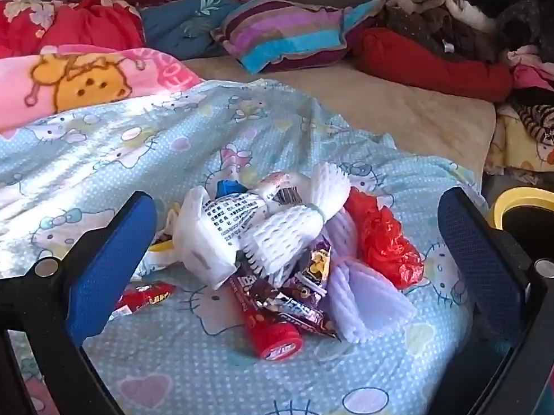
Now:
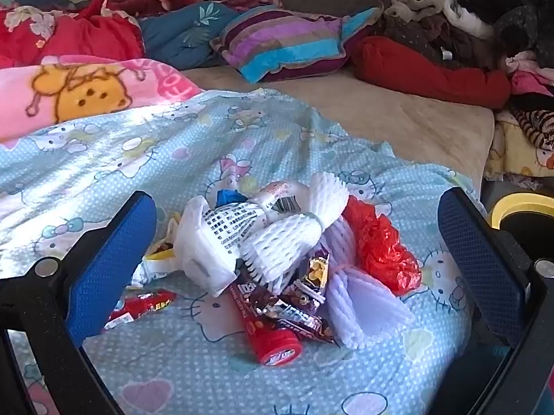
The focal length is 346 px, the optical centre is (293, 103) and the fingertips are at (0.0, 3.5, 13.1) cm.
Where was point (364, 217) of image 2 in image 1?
[366, 208]
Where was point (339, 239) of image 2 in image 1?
[341, 231]
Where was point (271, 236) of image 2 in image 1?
[271, 228]
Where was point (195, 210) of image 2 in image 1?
[195, 200]
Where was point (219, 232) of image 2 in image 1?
[219, 224]
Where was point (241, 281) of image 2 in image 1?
[241, 273]
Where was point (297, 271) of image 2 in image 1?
[298, 263]
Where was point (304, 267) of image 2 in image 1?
[305, 260]
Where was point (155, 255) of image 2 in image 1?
[154, 246]
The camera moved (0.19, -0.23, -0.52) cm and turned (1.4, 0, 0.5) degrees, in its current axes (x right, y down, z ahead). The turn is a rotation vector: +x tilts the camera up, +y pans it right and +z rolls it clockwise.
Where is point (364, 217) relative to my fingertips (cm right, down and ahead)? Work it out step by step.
In image 1: (366, 208)
Lens distortion: small
Corrected for the turn = (366, 208) rotated by (-1.4, 0, -0.5) degrees = (368, 217)
Disparity in x = 368 − 364 = 4 px, too small to triangulate
Depth ≈ 33.7 cm
Right of the camera ≈ 7.3 cm
Down from the camera ≈ 11.7 cm
Offset = (right, down, depth) − fingertips = (7.3, 11.7, 33.7) − (0.0, 3.5, 13.1) = (7.3, 8.2, 20.6) cm
Between the fingers? no
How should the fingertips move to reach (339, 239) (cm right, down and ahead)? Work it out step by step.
In image 1: (341, 231)
Lens distortion: small
Corrected for the turn = (341, 231) rotated by (-1.4, 0, -0.5) degrees = (343, 240)
Disparity in x = 343 − 339 = 4 px, too small to triangulate
Depth ≈ 31.7 cm
Right of the camera ≈ 4.5 cm
Down from the camera ≈ 13.3 cm
Offset = (right, down, depth) − fingertips = (4.5, 13.3, 31.7) − (0.0, 3.5, 13.1) = (4.5, 9.8, 18.6) cm
Between the fingers? no
